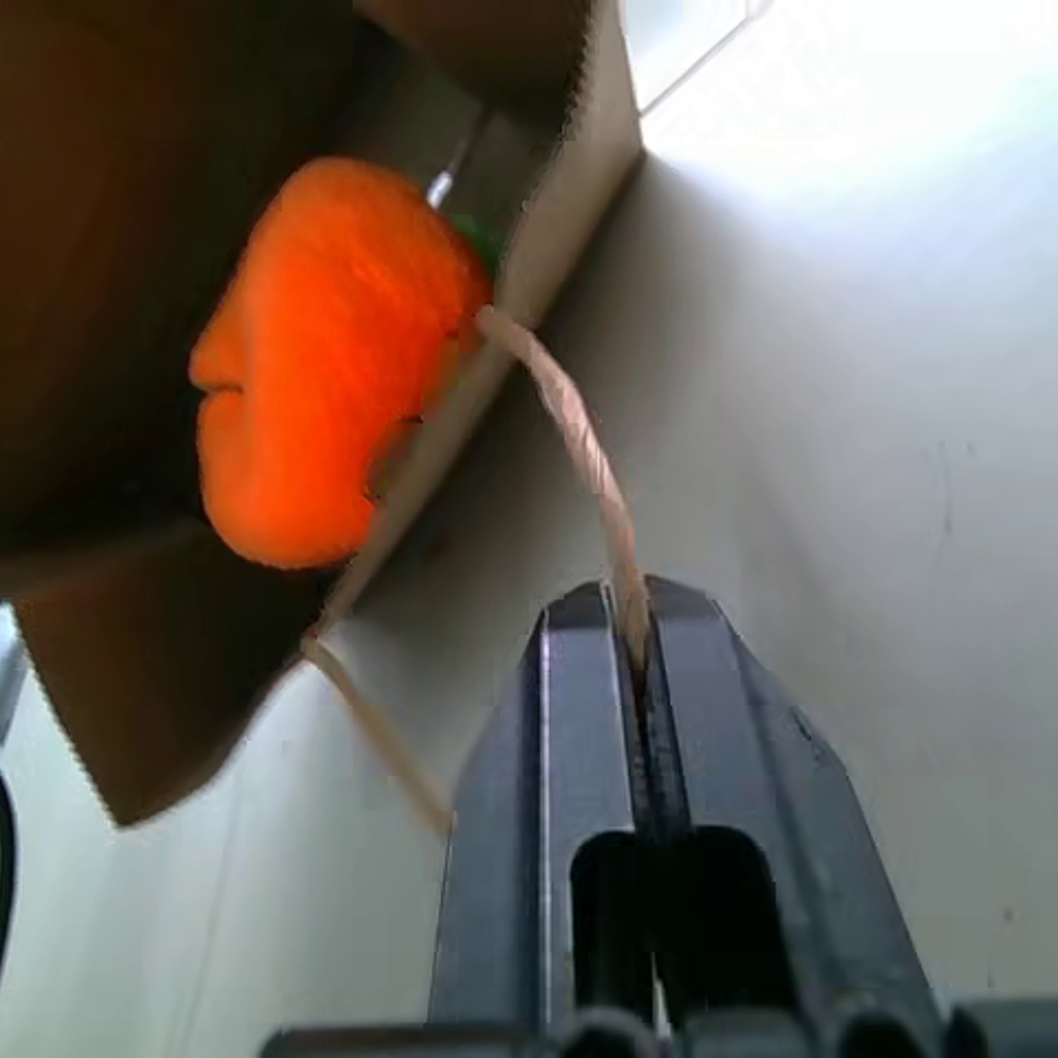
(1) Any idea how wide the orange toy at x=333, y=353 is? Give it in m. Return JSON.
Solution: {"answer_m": 0.053}
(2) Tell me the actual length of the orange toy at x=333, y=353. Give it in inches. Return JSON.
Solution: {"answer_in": 3.5}
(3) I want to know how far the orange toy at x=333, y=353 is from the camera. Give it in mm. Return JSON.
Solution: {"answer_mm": 179}
